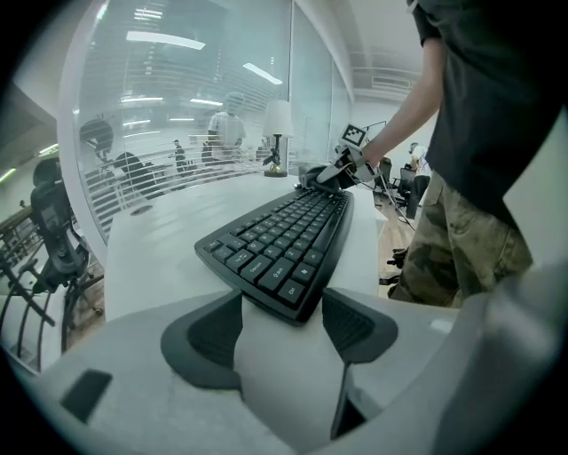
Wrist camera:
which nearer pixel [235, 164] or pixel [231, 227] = pixel [231, 227]
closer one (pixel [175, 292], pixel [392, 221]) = pixel [175, 292]
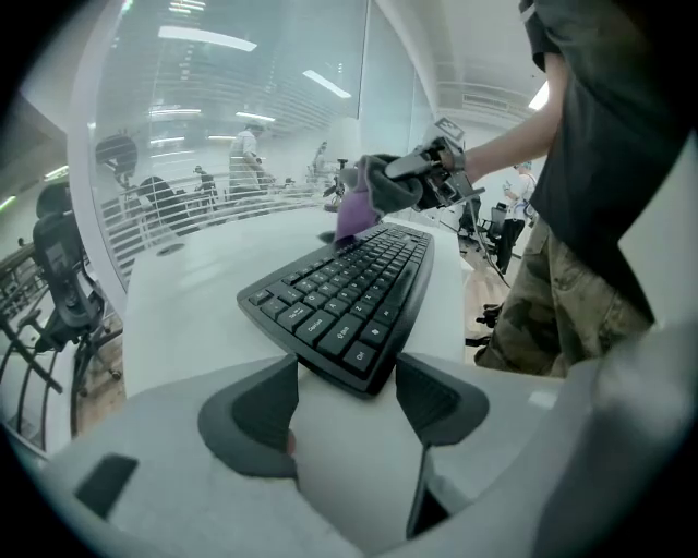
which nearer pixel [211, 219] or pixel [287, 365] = pixel [287, 365]
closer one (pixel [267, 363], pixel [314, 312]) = pixel [267, 363]
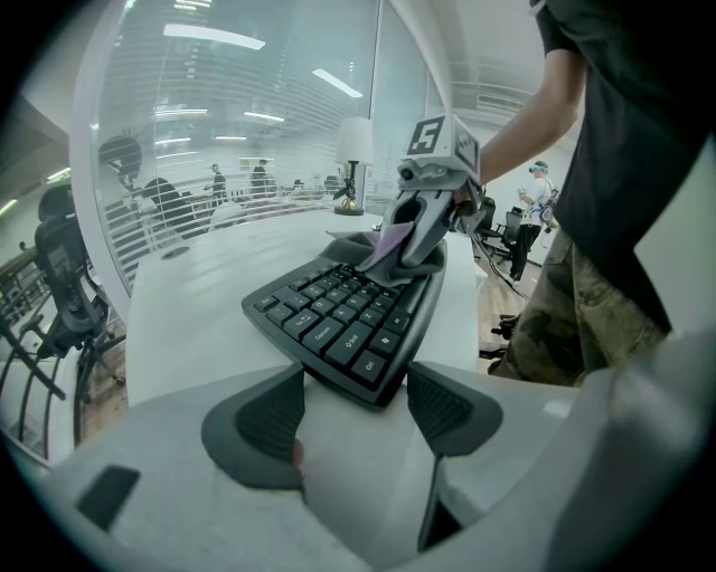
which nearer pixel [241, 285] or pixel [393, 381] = pixel [393, 381]
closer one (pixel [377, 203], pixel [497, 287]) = pixel [377, 203]
